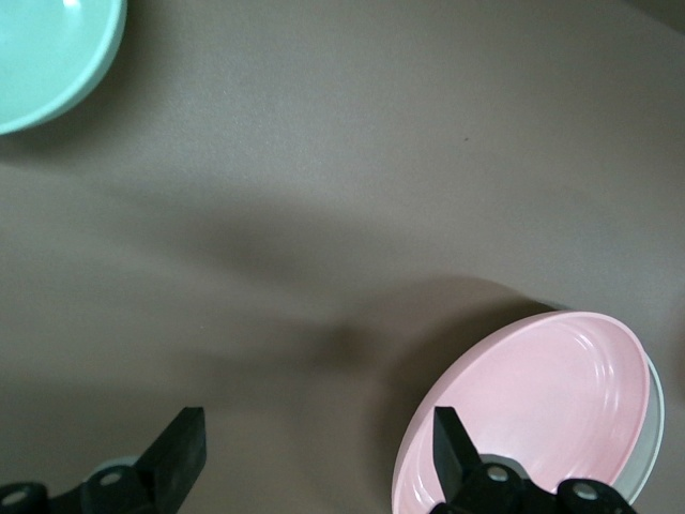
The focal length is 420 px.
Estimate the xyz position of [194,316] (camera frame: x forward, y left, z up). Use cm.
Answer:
(23.9, 8.7, -3.2)

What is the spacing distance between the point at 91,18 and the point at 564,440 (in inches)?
14.88

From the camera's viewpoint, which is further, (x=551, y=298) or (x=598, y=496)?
(x=551, y=298)

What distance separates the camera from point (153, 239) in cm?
22.5

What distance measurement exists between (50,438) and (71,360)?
1.94 inches

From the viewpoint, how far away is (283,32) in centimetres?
21.7

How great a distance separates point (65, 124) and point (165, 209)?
60 mm

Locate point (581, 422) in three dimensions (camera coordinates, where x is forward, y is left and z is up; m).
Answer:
(0.301, -0.172, -0.118)

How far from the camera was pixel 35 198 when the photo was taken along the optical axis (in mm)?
209

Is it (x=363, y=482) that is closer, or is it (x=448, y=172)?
(x=448, y=172)

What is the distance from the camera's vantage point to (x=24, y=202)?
208 mm

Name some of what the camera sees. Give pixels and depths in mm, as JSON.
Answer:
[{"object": "pink plate", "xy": [535, 411], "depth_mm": 293}]

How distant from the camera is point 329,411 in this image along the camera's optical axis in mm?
269

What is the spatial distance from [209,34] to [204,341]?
166mm

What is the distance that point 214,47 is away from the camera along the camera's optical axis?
21.0cm

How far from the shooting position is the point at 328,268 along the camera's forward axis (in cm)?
24.9

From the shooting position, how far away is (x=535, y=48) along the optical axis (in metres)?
0.248

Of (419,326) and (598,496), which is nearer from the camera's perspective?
(598,496)
